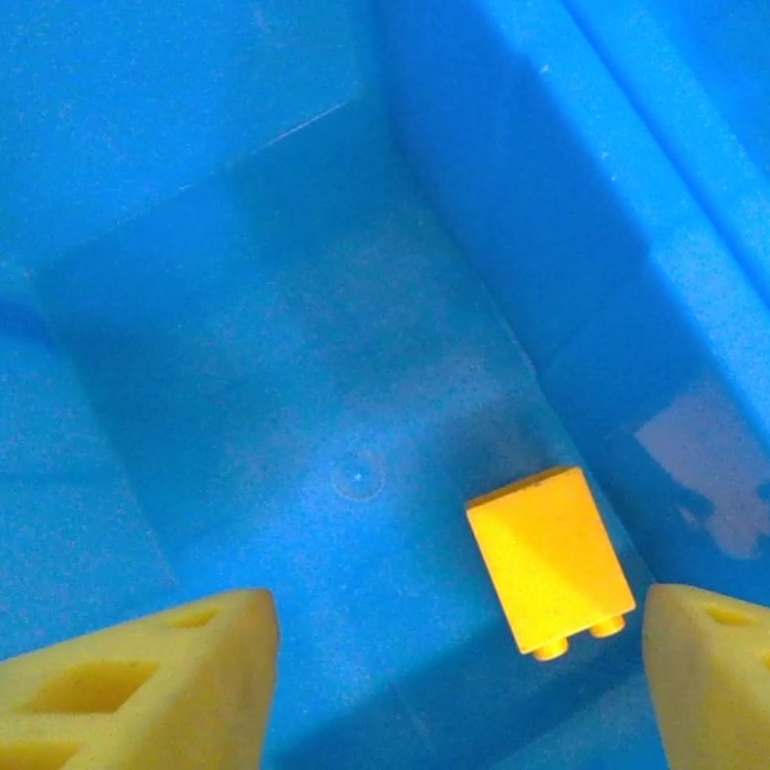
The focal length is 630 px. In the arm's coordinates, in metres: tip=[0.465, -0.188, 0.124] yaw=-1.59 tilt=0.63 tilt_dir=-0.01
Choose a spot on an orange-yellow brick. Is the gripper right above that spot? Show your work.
Orange-yellow brick: at (551, 557)
Where the gripper would land: (459, 562)
Offset right in the picture ≈ 0.023 m
Offset up in the picture ≈ 0.003 m
Picture right, in the arm's axes = (cos(yaw), sin(yaw)) = (cos(-1.59), sin(-1.59)) = (-0.019, -1.000)
Picture up, in the arm's axes = (-sin(yaw), cos(yaw)) = (1.000, -0.019)
Move = offset right · picture right + offset up · picture up = 0.023 · (-0.019, -1.000) + 0.003 · (1.000, -0.019) = (0.003, -0.023) m
Goal = tip + move = (0.465, -0.188) + (0.003, -0.023) = (0.468, -0.211) m
Distance to move = √(0.003² + (-0.023)²) = 0.023 m
Lined up (within 0.02 m)? 0.023 ≥ 0.02, so no
